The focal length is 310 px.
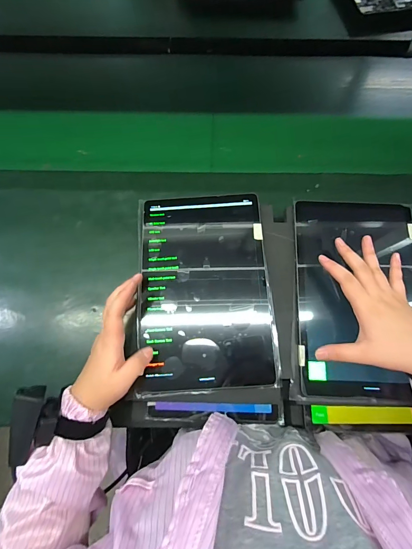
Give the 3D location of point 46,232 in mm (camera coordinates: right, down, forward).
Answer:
(-258, -72, 512)

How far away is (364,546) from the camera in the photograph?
23.3 cm

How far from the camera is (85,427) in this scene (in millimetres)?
379

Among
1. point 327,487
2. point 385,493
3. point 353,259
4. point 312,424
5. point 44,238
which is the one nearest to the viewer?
point 385,493

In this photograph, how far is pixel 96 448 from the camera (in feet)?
1.258

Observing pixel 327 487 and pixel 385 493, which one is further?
pixel 327 487

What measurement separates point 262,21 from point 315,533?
0.880 metres

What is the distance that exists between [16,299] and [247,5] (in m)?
0.760

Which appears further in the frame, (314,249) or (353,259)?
(314,249)

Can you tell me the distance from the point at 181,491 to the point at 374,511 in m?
0.147

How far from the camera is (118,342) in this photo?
371mm

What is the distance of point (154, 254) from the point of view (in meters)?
0.427

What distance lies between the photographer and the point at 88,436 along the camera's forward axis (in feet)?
1.254

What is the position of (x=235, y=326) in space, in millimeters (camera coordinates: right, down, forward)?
(38, 62, 398)

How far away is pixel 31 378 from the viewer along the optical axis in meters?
0.471

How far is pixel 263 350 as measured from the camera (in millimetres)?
389

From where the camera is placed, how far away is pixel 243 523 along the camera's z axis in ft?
0.850

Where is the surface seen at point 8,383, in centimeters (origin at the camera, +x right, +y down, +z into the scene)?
(-27.5, 14.8, 47.3)

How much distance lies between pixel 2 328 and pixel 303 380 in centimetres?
42.9

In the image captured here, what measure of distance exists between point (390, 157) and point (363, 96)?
0.494 ft

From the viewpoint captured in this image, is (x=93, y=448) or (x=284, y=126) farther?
(x=284, y=126)

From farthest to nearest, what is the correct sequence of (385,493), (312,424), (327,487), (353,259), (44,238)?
(44,238) > (312,424) > (353,259) > (327,487) > (385,493)

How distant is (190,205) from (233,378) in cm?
24.0
